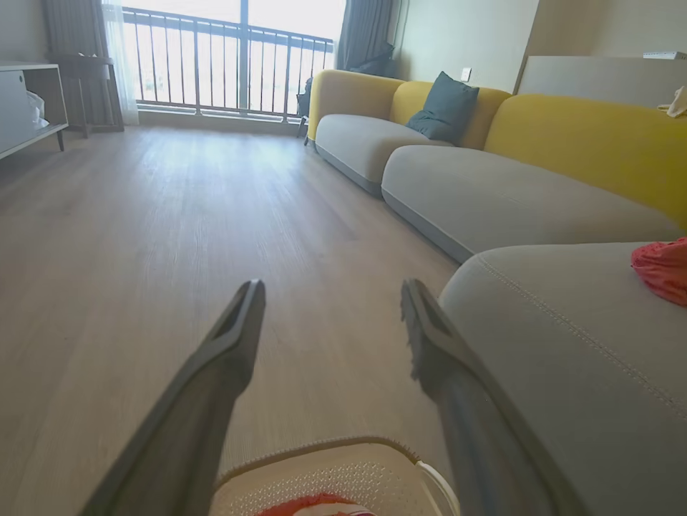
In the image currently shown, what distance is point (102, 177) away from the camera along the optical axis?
1.737m

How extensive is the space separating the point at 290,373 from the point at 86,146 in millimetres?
2304

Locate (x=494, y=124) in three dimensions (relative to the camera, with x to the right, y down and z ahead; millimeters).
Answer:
(750, -667, 1726)

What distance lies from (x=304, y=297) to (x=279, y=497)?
59.5 centimetres

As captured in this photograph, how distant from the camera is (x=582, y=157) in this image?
4.342 ft

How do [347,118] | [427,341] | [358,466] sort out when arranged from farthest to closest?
[347,118] > [358,466] > [427,341]

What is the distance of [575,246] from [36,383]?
1.094 meters

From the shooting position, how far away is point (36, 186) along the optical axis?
1.524 m

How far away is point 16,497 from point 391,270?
3.474 feet

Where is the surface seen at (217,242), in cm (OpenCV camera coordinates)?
(-45.8, -5.7, 128.1)

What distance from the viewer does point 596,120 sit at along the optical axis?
127.8 cm

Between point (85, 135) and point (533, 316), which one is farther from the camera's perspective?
point (85, 135)

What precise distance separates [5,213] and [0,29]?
4.927ft

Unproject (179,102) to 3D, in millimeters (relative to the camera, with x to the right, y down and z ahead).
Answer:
(-1494, -1415, 3139)

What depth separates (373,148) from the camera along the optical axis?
184.0 centimetres

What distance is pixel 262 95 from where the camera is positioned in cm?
333.6

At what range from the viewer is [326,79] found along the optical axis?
8.448 ft

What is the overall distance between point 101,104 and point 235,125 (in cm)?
105.6

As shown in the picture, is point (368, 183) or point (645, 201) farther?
point (368, 183)

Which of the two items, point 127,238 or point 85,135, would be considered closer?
point 127,238

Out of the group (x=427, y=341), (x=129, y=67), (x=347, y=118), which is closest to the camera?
(x=427, y=341)

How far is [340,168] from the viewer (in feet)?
7.433

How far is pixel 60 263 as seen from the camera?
1044 mm
